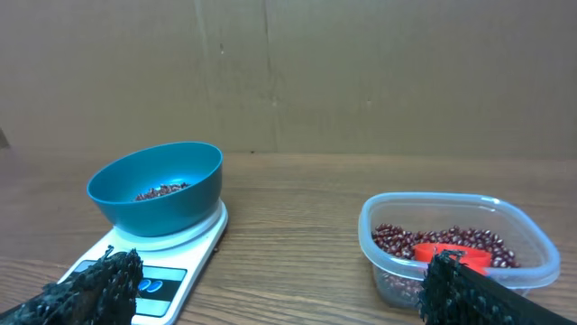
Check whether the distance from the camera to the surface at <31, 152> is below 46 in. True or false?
true

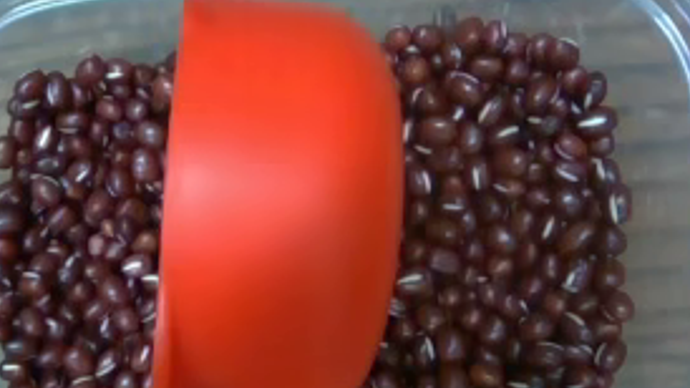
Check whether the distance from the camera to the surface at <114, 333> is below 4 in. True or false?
false

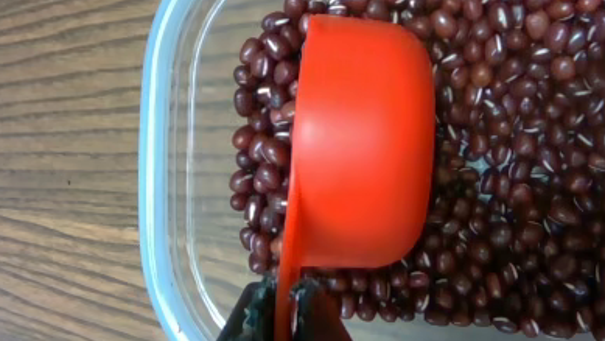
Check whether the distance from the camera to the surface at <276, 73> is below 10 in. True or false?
true

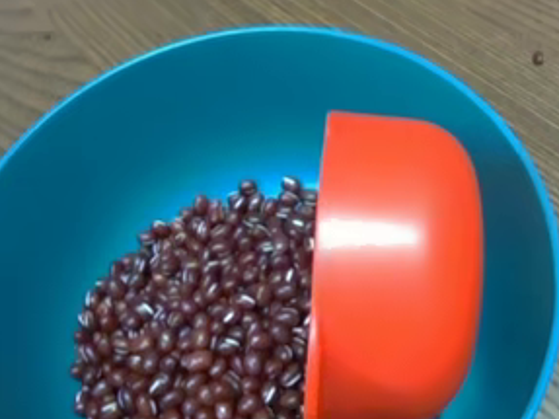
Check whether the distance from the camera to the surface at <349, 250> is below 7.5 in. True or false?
true

